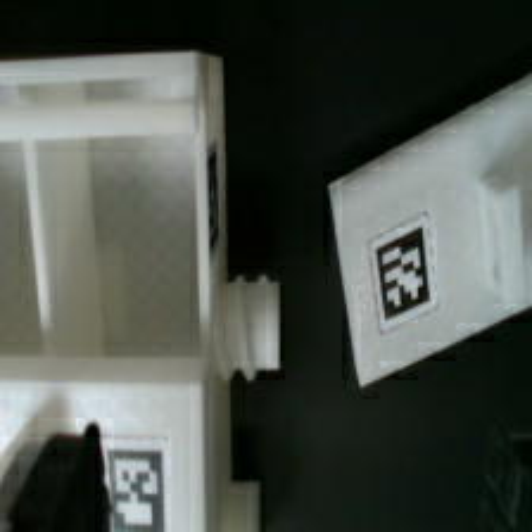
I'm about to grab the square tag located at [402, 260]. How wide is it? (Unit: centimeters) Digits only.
2.6
